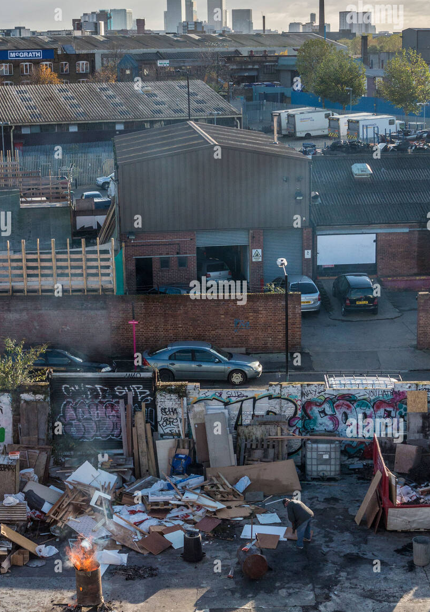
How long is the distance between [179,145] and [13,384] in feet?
54.9

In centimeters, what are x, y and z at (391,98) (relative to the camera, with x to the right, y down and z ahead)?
(1595, -1873, 7179)

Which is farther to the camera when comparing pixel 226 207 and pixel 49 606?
pixel 226 207

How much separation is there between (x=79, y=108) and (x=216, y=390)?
46685 mm

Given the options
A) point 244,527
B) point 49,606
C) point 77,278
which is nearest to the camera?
point 49,606

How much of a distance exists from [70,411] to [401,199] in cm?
2113

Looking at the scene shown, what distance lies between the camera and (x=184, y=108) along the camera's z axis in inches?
2393

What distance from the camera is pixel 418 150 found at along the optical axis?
48783 millimetres

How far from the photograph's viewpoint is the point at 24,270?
26.2 metres

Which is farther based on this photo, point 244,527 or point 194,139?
point 194,139

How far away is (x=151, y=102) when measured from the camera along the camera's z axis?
6178 centimetres

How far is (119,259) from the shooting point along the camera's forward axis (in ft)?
97.2

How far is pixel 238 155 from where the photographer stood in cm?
3060

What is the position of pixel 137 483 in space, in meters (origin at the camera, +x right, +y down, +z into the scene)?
(-1.69, 3.87, 17.21)

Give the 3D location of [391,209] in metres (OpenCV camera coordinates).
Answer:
(7.61, -4.18, 34.21)

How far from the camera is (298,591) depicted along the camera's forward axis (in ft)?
43.4

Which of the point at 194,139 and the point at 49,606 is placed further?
the point at 194,139

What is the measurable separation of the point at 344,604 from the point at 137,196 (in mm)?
20426

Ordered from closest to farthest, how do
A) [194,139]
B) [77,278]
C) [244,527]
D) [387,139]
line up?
[244,527]
[77,278]
[194,139]
[387,139]

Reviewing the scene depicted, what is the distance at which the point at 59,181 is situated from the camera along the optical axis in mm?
40490

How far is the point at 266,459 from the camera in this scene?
17.9m

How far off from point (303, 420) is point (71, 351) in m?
9.24

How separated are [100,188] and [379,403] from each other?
38601mm
